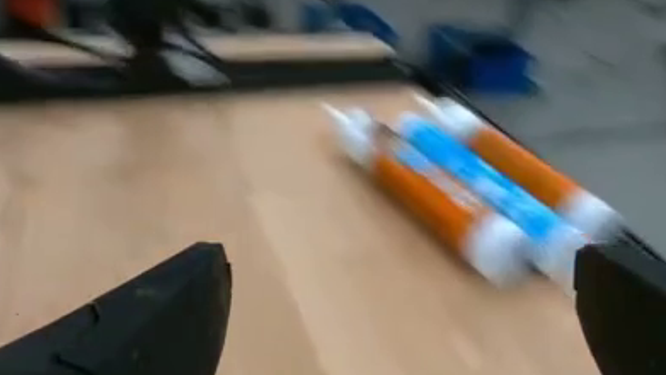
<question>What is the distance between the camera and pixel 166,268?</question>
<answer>90 mm</answer>
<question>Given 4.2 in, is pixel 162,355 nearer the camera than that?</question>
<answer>yes</answer>
